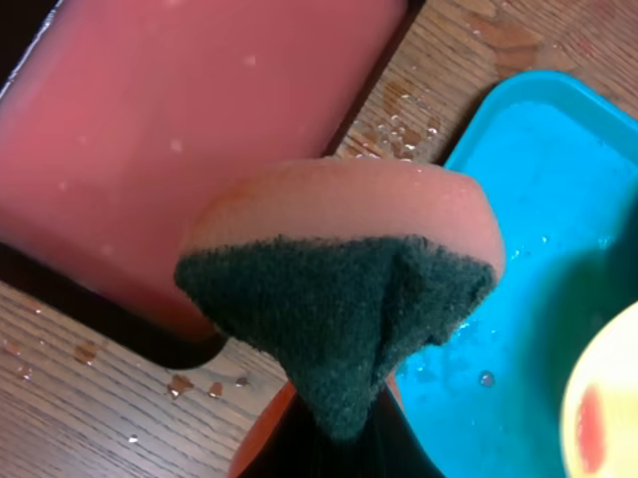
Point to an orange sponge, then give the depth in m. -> [340, 266], 0.062 m
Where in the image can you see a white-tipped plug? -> I can't tell, because I don't see any white-tipped plug.
